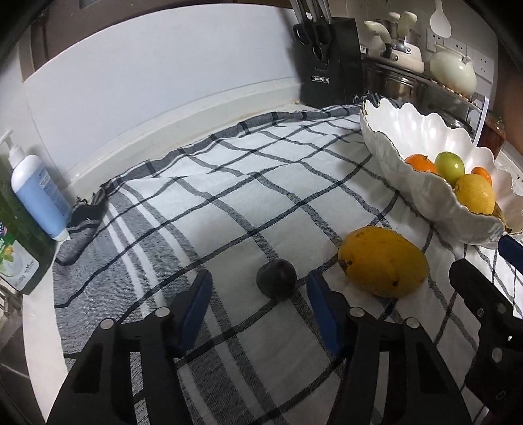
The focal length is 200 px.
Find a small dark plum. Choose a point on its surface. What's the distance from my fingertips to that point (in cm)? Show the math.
Where the fingertips would meet: at (258, 274), depth ≈ 13.1 cm
Small dark plum: at (276, 283), depth ≈ 11.8 cm
Forward = object depth − fingertip depth = 11.8 − 13.1 = -1.3 cm
Right of the fingertips ≈ 1.1 cm
Down from the fingertips ≈ 0.2 cm
Distance = √(forward² + right² + down²) = √((-1.3)² + 1.1² + 0.2²) = 1.7 cm
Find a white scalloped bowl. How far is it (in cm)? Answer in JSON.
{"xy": [392, 147], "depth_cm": 13.2}
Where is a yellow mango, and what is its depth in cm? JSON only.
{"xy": [382, 262], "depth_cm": 10.7}
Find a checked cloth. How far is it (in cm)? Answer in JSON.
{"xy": [229, 196], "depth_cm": 20.5}
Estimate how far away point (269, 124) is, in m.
0.305
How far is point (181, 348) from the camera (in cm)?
6.0
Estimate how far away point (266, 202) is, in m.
0.194
